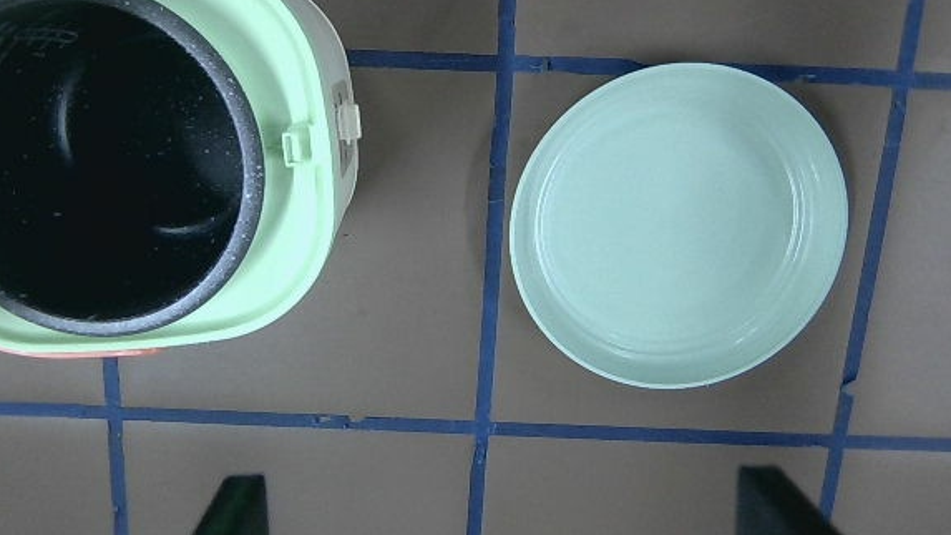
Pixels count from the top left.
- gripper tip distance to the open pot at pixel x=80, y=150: 13.1 in
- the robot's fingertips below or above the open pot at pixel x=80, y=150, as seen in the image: below
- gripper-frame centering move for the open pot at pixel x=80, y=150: 8.0 in left and 2.6 in up
